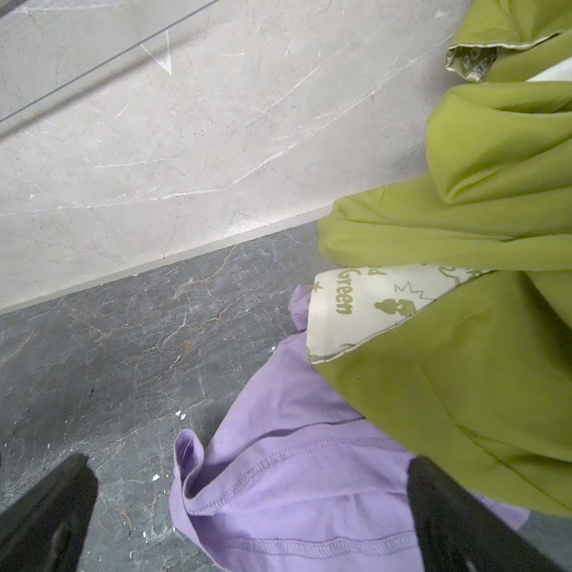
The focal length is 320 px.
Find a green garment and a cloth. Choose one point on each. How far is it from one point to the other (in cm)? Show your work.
Green garment: pixel (553, 378), depth ~ 16.7 cm
Cloth: pixel (290, 497), depth ~ 22.1 cm
Gap across the image ~ 16.0 cm
Depth gap = 22.1 - 16.7 = 5.4 cm
Distance = sqrt(gap across the image**2 + depth gap**2) = sqrt(16.0**2 + 5.4**2) = 16.9 cm
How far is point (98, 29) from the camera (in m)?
0.30
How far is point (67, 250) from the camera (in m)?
0.51
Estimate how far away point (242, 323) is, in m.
0.35
